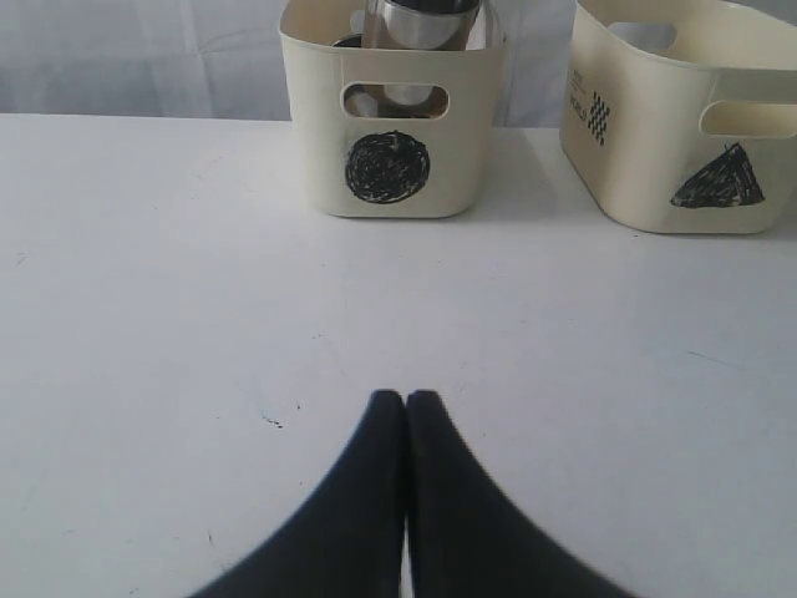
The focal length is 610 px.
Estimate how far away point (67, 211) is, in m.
0.515
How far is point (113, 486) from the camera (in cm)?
29.7
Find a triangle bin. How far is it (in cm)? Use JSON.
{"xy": [717, 182], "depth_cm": 47.9}
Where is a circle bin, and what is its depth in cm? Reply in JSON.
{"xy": [387, 166], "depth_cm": 48.3}
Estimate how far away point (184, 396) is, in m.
0.346
